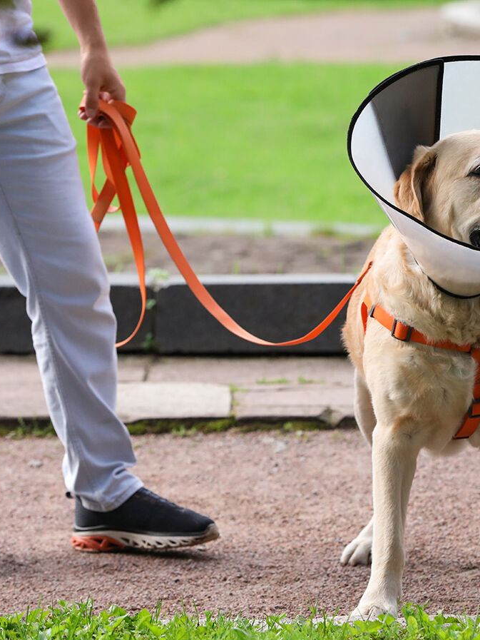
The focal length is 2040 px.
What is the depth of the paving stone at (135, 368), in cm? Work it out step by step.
Edge pixels: (117, 365), (151, 365)
True size ≈ 18.1 cm
Size in the image = 151 - 117 = 34 px
Depth = focal length × true size / size in the image = 2040 × 18.1 / 34 = 1086.0 cm
